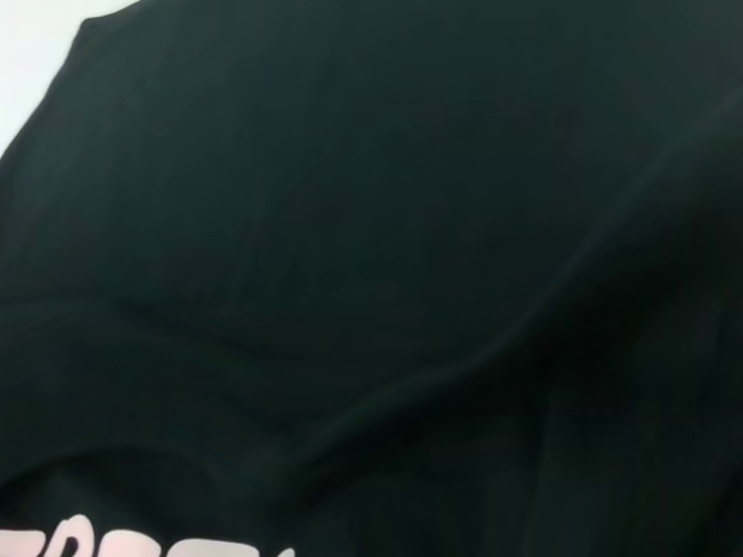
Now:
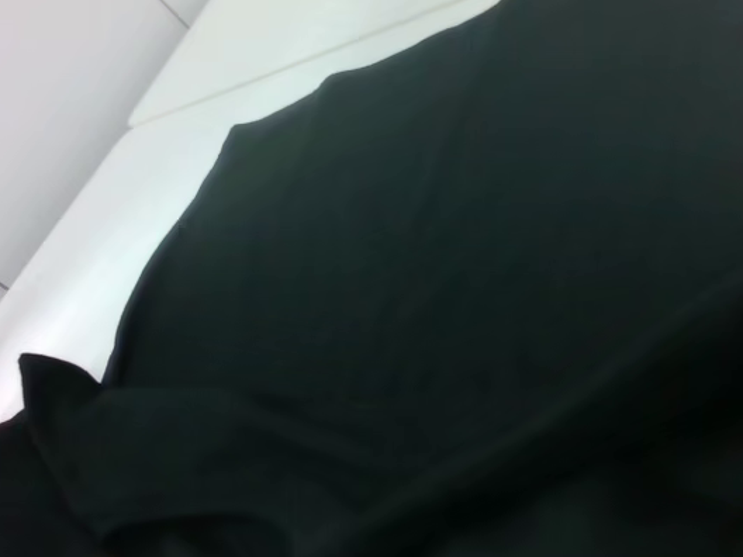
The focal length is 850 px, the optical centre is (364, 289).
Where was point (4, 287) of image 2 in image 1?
out of view
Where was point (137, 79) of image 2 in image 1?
out of view
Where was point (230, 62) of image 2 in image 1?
out of view
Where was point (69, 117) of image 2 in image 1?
out of view
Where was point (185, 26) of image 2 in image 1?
out of view
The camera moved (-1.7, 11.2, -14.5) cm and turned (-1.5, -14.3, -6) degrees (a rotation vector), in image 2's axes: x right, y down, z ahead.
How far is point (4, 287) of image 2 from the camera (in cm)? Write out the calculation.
In image 1: out of view, so can't triangulate
Depth by eye ≈ 98.0 cm
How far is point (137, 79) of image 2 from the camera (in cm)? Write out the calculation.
In image 1: out of view, so can't triangulate
Depth by eye ≈ 106.3 cm
